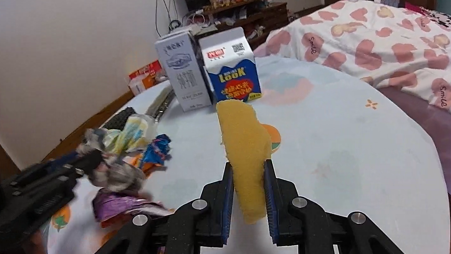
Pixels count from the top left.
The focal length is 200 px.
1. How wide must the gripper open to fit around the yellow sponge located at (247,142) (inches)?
Close to 1.0 inches.
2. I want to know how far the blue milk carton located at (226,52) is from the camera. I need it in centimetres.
That's 27.5 centimetres.
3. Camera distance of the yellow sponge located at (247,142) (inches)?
Roughly 4.7 inches.
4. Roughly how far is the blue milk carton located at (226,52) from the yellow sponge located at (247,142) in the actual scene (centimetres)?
~19.3 centimetres
